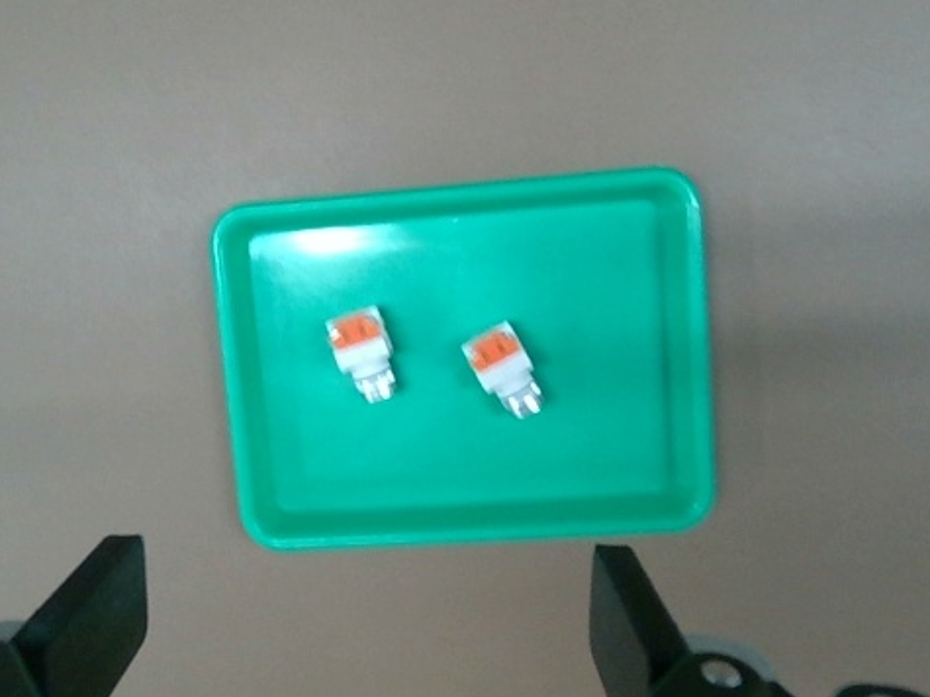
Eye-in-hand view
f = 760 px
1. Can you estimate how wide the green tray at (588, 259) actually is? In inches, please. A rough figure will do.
13 in
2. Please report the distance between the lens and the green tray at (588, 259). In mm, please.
540 mm
